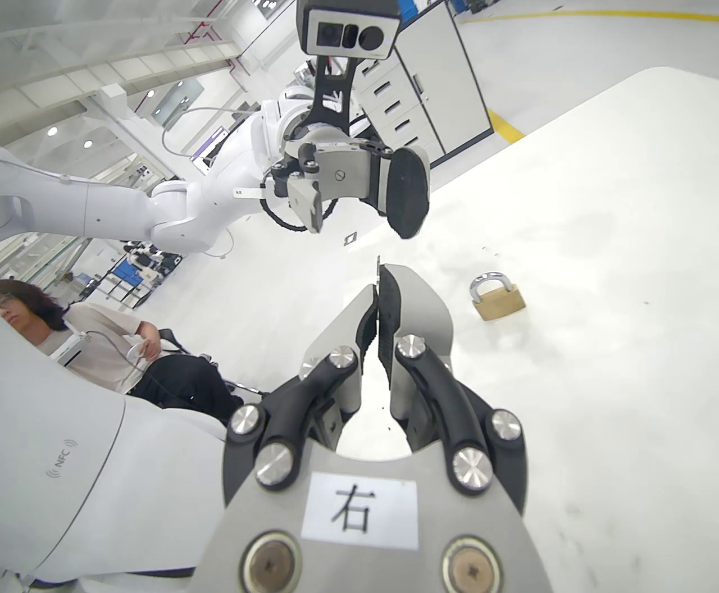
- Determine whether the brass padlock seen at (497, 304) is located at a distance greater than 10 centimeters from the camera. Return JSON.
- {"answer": true}
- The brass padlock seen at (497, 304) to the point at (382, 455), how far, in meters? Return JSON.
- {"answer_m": 0.192}
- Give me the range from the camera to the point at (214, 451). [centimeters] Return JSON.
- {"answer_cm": 36.3}
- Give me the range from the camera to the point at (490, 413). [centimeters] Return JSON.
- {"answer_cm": 7.0}
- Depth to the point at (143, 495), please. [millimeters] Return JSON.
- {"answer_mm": 271}
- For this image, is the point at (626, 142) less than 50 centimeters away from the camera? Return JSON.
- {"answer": true}
